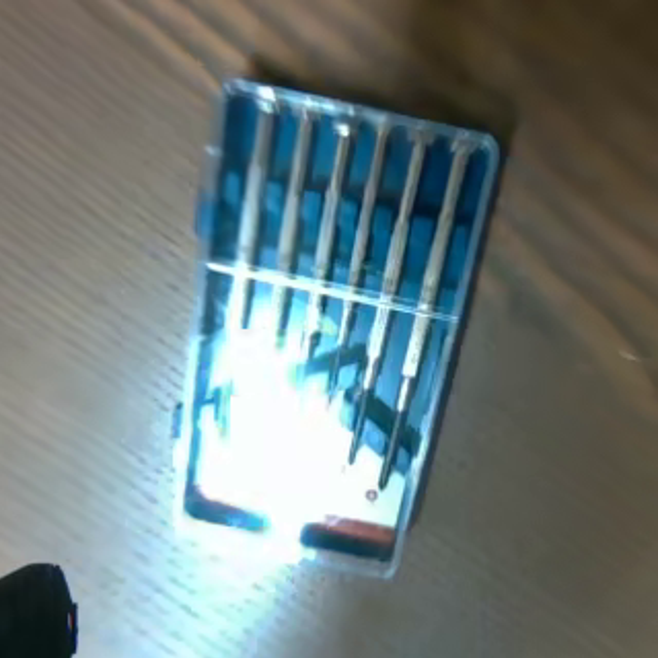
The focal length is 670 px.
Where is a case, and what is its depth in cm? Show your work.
Pixel: (334, 327)
Opposite edges: (197, 301), (455, 360)
Span in the image = √((455 − 197)² + (360 − 301)²) = 265 px
Actual span ≈ 7.5 cm
Distance from the camera = focal length × actual span ÷ span in the image = 670 × 7.5 ÷ 265 = 19.0 cm
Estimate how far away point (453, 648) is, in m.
0.232
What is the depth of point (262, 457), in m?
0.206
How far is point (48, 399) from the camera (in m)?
0.209
